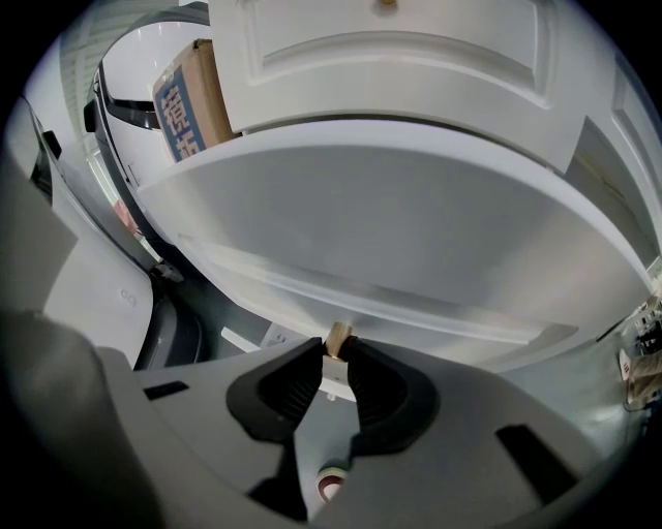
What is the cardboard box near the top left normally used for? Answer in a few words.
Packing and shipping things
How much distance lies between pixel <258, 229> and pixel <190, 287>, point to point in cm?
About 91.7 cm.
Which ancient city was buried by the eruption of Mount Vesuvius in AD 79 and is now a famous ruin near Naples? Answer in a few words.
Pompeii
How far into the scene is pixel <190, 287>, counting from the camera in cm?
About 63.8 cm.
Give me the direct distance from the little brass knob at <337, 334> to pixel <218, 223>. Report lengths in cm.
About 10.8 cm.
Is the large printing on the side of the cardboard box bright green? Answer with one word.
No
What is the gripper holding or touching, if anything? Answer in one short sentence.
The gripper is holding a small light-brown knob on a white panel.
